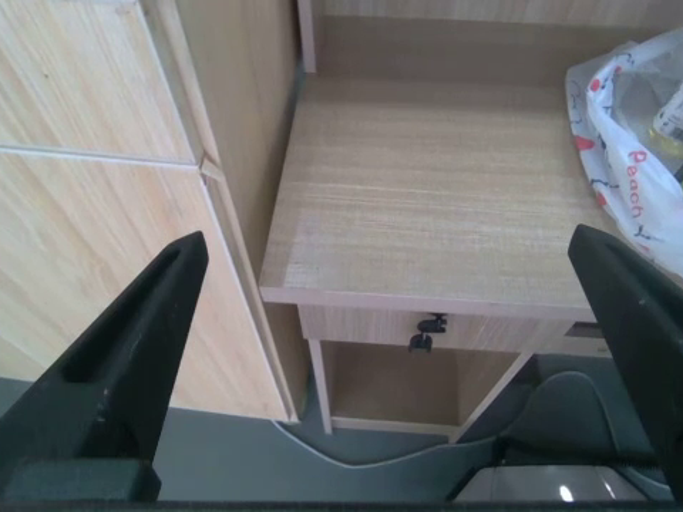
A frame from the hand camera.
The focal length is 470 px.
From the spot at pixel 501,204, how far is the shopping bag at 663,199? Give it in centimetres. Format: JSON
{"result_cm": 14.3}

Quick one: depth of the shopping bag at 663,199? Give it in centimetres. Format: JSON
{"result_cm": 40.0}

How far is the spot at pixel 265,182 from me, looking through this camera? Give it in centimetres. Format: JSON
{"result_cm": 53.2}

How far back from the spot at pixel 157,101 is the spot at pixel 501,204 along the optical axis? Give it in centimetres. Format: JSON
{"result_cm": 17.0}

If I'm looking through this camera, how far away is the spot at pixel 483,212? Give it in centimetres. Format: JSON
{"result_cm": 48.8}

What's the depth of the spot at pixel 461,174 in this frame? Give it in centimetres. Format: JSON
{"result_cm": 51.9}

